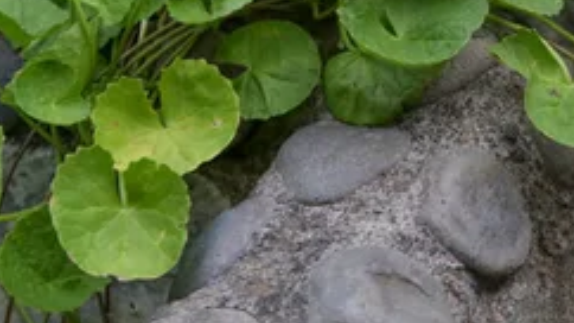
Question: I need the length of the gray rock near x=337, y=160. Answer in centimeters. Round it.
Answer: 5 cm

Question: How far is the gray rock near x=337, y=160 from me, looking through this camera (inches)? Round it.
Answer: 30 in

